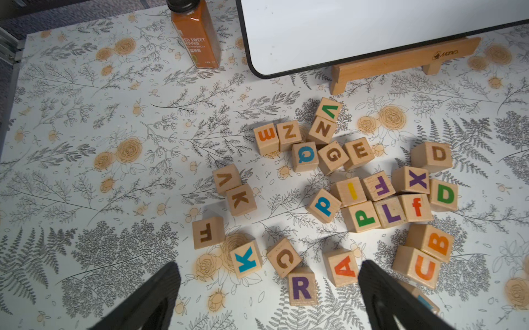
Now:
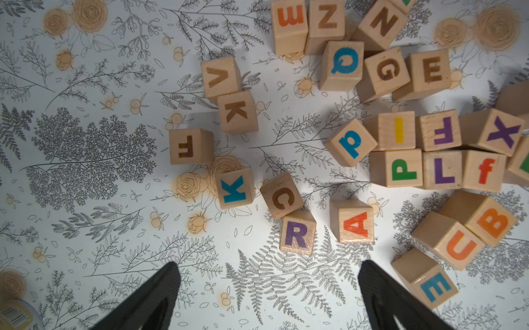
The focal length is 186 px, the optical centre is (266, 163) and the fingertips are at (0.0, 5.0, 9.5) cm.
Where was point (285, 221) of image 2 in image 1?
[290, 278]
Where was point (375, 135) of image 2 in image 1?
[338, 197]
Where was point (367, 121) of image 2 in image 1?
[331, 187]
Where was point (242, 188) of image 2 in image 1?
[252, 257]
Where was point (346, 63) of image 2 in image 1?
[307, 155]
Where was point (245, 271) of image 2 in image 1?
out of view
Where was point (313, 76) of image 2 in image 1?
[288, 164]
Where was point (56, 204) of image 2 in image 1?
[85, 311]
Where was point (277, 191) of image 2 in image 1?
[279, 254]
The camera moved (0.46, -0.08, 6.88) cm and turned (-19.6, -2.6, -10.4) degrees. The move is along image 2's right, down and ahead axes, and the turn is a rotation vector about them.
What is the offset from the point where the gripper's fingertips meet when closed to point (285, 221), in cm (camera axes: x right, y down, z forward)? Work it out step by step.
In image 1: (290, 278)
Lens distortion: small, but non-square pixels can throw off triangulation
Estimated depth ≈ 16.3 cm
Right of the camera ≈ 1.6 cm
Down from the camera ≈ 4.8 cm
From the fingertips = (right, down, depth) - fingertips = (1.6, 4.8, 16.3) - (0.0, 5.0, 9.5) = (1.6, -0.2, 6.8) cm
Would closing now pinch that exact spot? no
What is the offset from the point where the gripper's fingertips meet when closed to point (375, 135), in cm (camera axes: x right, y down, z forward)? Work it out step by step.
In image 1: (338, 197)
Lens distortion: small
Corrected for the turn = (338, 197) rotated by (19.6, 2.6, 10.4) degrees = (345, 146)
Shift in x = 345 - 375 = -30 px
Pixels from centre = 345 - 266 = 79 px
Depth = (focal length · move right - pixels from centre · move ahead) / shift = (186 · 0.46 - 79 · 6.88) / (-30) = (85.56 - 543.52) / (-30) = -457.96 / (-30) = 15.3 cm
Right of the camera = (x - centre x) · depth / focal length = (375 - 266) · 15.3 / 186 = 9.0 cm
Down from the camera = (y - centre y) · depth / focal length = (135 - 163) · 15.3 / 186 = -2.3 cm
From the fingertips = (right, down, depth) - fingertips = (9.0, -2.3, 15.3) - (0.0, 5.0, 9.5) = (9.0, -7.3, 5.8) cm
Would closing now pinch that exact spot? no
